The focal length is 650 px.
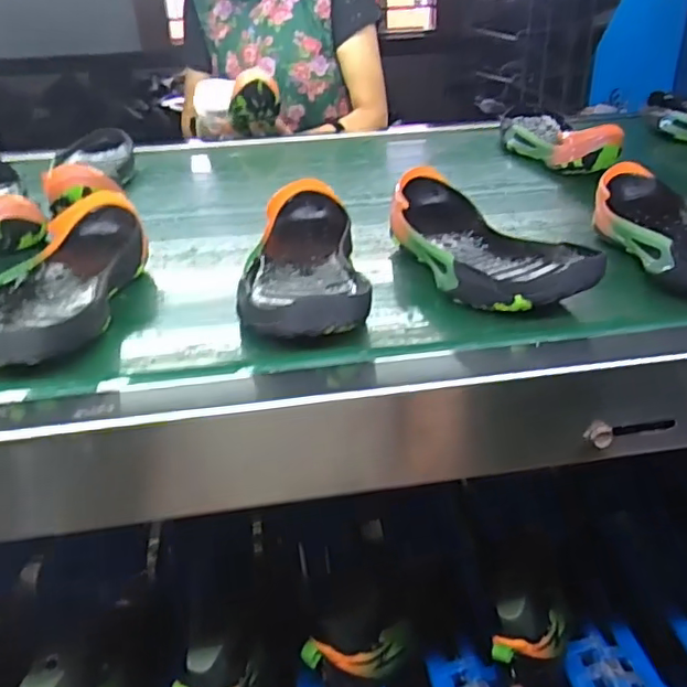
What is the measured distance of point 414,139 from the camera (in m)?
0.995

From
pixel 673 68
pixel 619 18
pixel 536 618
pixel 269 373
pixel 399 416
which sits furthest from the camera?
pixel 619 18

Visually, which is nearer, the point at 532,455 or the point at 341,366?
the point at 341,366

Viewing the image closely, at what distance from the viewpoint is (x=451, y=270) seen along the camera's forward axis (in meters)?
0.504

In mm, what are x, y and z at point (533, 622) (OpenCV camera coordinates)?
(190, 280, 650)

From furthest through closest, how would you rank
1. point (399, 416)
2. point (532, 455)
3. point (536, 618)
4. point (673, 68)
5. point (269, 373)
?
point (673, 68)
point (399, 416)
point (532, 455)
point (536, 618)
point (269, 373)

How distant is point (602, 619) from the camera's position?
2.428 feet

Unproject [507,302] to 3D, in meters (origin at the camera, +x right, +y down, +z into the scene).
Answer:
(0.116, -0.029, 0.460)

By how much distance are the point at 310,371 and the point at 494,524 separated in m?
0.467

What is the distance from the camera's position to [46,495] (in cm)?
92.3

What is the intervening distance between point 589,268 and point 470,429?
436mm

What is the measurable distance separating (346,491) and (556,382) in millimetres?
332

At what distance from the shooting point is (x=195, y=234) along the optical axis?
2.202 ft

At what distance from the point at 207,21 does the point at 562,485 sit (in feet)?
3.962

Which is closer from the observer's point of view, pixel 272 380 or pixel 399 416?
pixel 272 380

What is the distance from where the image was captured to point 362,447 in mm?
941

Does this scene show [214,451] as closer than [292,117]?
Yes

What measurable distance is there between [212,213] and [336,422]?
1.239 ft

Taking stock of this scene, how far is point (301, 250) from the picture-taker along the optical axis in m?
0.566

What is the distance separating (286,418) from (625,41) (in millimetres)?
1052

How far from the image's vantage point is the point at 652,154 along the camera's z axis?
101.8cm

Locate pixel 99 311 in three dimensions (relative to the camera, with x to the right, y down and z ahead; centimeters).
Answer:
(-17.5, -2.3, 47.5)

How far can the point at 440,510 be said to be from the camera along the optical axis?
33.69 inches
